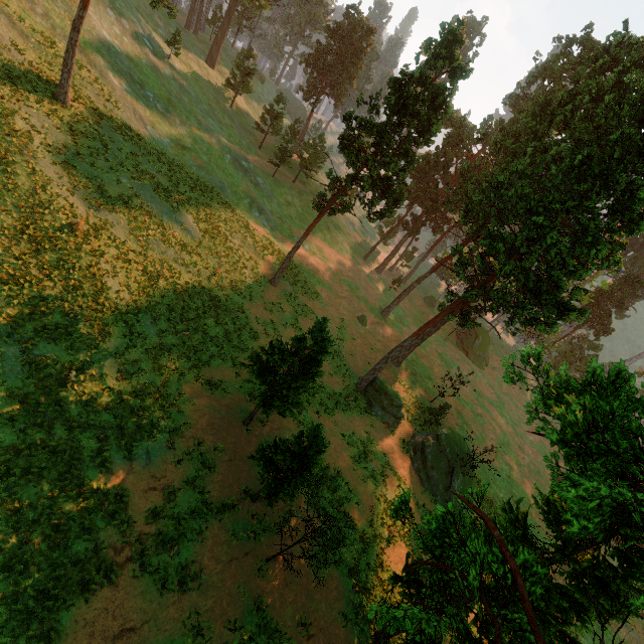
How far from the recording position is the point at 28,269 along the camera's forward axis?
15828 mm

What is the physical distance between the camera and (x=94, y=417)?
14844 mm

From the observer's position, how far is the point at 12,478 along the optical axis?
11.4 meters

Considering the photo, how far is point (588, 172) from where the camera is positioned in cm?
2042

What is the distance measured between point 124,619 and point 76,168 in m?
24.9

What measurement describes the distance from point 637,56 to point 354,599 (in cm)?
4253

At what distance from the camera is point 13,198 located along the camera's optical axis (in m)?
17.1

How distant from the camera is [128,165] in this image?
25.5m

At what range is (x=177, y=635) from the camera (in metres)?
11.4

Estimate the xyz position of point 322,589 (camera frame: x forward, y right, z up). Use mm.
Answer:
(15695, 25, -13022)

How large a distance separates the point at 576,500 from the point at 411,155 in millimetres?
25124

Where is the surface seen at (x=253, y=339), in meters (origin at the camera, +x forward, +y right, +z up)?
(26.58, -5.69, -1.45)

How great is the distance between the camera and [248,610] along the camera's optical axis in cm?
1307

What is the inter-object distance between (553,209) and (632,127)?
28.1 feet

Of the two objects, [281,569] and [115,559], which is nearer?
[115,559]

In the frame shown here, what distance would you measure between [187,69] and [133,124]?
25.7m

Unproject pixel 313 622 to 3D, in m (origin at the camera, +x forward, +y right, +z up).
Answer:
(14.52, -0.39, -13.54)

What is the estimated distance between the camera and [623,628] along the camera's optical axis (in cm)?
2792

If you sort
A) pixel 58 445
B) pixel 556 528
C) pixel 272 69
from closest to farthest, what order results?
pixel 556 528 → pixel 58 445 → pixel 272 69

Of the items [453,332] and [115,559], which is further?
[453,332]

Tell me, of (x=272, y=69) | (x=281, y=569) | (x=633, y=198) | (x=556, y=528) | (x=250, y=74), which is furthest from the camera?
(x=272, y=69)

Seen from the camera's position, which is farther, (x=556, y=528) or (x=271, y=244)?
(x=271, y=244)

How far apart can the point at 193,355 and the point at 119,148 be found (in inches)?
726
